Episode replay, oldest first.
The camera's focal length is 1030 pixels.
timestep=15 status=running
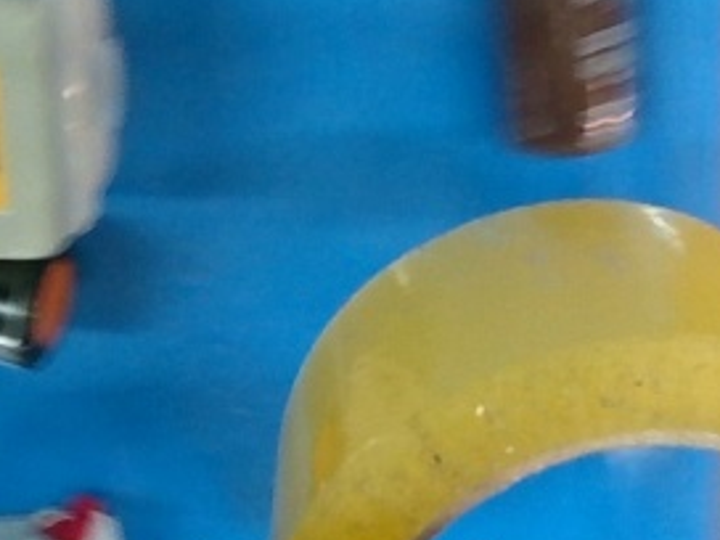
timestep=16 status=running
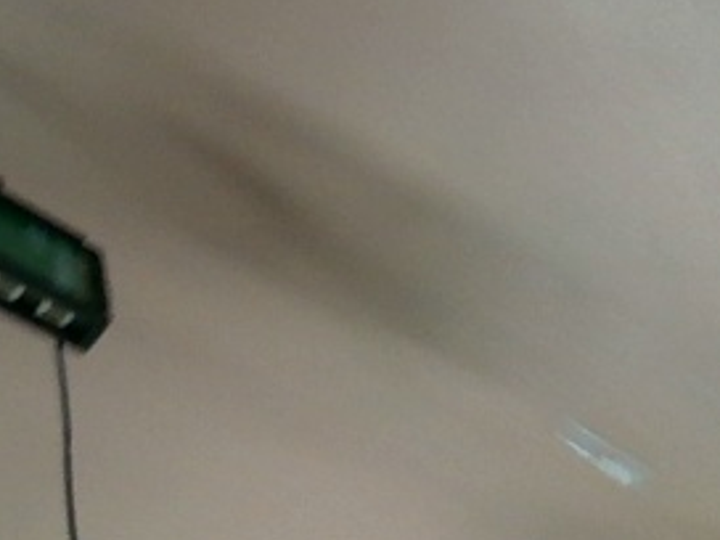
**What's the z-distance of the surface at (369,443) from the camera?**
31.7 centimeters

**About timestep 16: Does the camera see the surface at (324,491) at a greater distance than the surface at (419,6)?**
Yep

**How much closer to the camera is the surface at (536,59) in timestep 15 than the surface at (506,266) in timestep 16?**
7.3 centimeters

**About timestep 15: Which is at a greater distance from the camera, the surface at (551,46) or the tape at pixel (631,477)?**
The tape at pixel (631,477)

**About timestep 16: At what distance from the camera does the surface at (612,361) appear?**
30.2 centimeters

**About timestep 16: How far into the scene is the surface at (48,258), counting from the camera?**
24.5 centimeters

